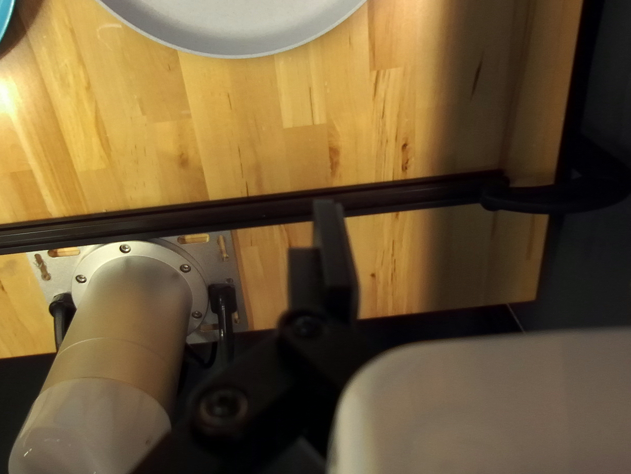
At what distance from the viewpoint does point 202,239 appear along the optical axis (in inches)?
18.91

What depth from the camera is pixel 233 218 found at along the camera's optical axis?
0.46m

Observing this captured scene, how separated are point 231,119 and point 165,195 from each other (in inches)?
3.55

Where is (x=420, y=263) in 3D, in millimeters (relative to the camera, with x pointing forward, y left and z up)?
(518, -99, -25)

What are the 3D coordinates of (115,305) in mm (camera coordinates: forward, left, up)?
(404, 154, -53)

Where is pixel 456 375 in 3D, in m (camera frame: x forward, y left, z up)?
(0.075, -0.019, -0.019)

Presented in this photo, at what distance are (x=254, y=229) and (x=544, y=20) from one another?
10.95 inches

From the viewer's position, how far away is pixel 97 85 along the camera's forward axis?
399 mm

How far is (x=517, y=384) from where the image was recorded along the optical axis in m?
0.07

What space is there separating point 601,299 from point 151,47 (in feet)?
1.67

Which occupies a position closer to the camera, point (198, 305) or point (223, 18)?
point (223, 18)

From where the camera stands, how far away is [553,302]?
672 mm

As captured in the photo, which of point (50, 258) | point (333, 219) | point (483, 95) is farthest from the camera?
point (50, 258)

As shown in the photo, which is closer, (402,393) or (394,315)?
(402,393)

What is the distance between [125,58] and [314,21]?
0.14 m

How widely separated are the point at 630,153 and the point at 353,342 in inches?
20.02

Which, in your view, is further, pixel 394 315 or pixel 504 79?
pixel 394 315

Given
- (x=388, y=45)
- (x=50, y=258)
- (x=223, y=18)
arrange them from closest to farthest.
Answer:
(x=223, y=18)
(x=388, y=45)
(x=50, y=258)

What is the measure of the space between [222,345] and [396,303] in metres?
0.18

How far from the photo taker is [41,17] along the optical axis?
369 mm

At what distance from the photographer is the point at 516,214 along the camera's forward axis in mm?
498

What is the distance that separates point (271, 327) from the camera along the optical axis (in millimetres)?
542

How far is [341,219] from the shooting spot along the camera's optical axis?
0.434 feet
